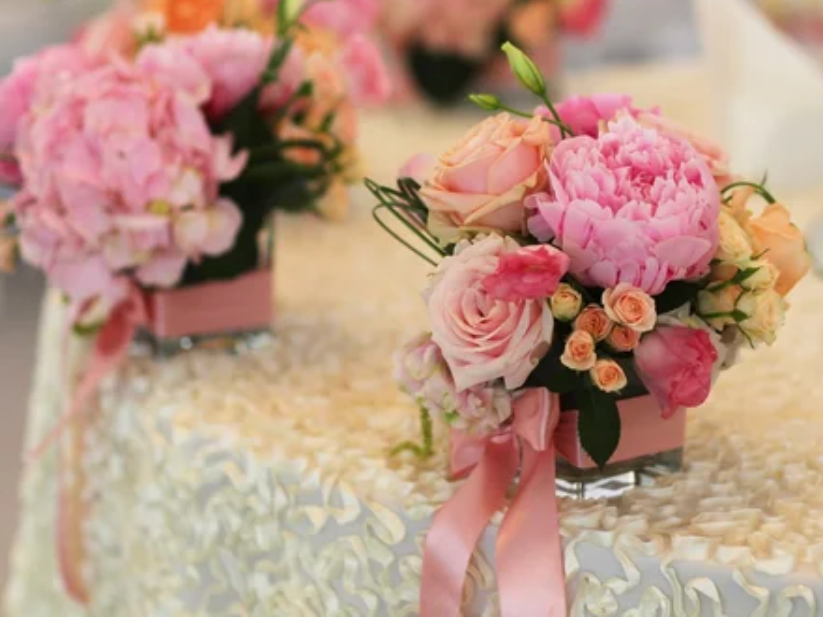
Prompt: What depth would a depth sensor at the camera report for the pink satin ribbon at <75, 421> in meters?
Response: 1.53

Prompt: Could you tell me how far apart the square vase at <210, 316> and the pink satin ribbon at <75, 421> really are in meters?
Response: 0.13

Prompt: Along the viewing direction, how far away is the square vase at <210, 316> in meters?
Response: 1.49

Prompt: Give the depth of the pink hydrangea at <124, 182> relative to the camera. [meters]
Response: 1.39

